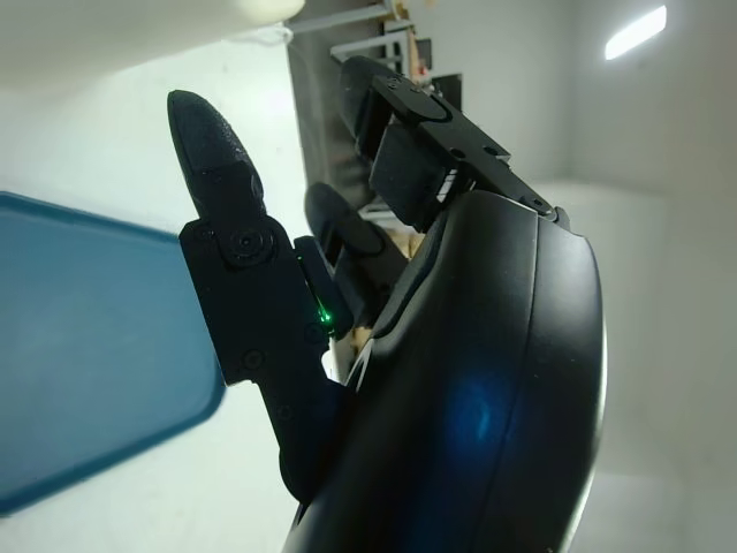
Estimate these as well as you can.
Point (x=294, y=353) and point (x=299, y=463): distance, in centimeters? Reply in plain English. Answer: approx 2.0 cm
How far do you reckon point (x=232, y=368) is from point (x=309, y=463), in centimeters? Reply in plain English. Answer: Approximately 2.4 cm.
If I'm looking through this camera, how far away is point (x=295, y=479), in centimeters? Reply in plain English. Answer: Point (x=295, y=479) sits about 6.5 cm away.
Judge whether point (x=304, y=442) lies more than 4 cm away from the camera. Answer: Yep
